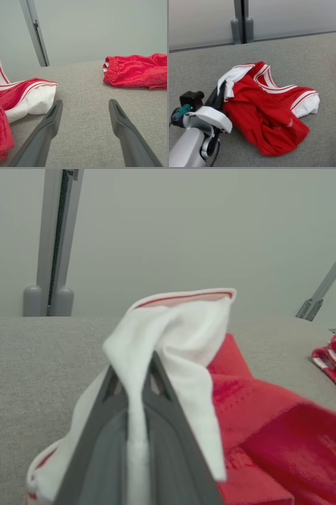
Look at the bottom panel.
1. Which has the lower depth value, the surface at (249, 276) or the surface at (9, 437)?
the surface at (9, 437)
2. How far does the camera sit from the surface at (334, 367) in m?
0.429 meters
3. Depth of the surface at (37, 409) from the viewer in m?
0.230 meters
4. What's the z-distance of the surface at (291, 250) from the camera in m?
0.927 meters
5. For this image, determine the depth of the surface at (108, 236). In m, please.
0.603 meters
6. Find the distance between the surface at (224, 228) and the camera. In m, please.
0.741 meters
